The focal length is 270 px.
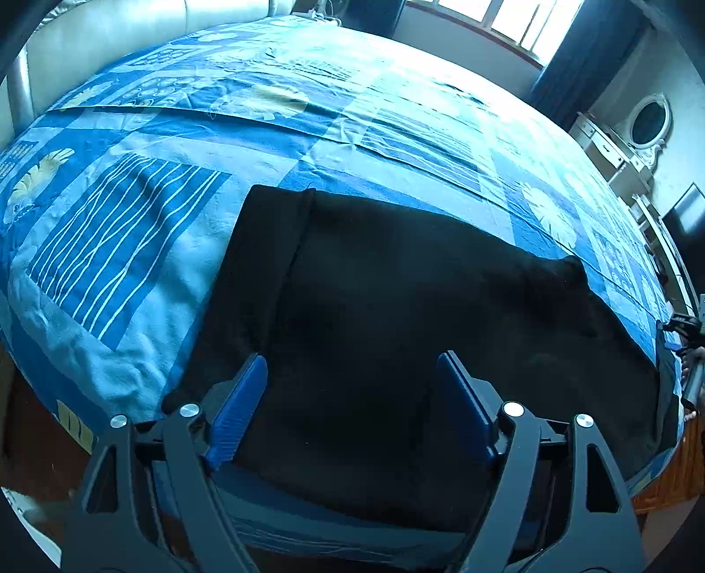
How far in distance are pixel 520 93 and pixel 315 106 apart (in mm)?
3105

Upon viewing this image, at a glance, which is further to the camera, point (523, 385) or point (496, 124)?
point (496, 124)

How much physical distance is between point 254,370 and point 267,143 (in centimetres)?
21.6

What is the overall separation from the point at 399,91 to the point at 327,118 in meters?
0.234

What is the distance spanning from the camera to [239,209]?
175 mm

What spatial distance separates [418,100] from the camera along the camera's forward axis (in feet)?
1.318

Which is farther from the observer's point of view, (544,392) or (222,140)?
(222,140)

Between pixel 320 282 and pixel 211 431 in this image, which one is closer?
pixel 211 431

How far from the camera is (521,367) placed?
14.8cm

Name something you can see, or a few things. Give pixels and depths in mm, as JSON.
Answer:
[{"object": "bed", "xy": [132, 247], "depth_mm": 141}, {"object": "pants", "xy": [397, 318], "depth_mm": 140}]

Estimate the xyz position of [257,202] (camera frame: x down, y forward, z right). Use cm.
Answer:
(-5.1, 15.4, -5.8)

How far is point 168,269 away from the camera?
0.139 metres

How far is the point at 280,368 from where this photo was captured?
12.0 centimetres

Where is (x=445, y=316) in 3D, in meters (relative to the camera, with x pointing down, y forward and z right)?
(0.018, 0.147, 0.053)

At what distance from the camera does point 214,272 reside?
0.481 ft

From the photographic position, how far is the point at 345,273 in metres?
0.145

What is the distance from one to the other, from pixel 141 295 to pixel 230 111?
0.809 feet

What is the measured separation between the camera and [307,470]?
0.100 m
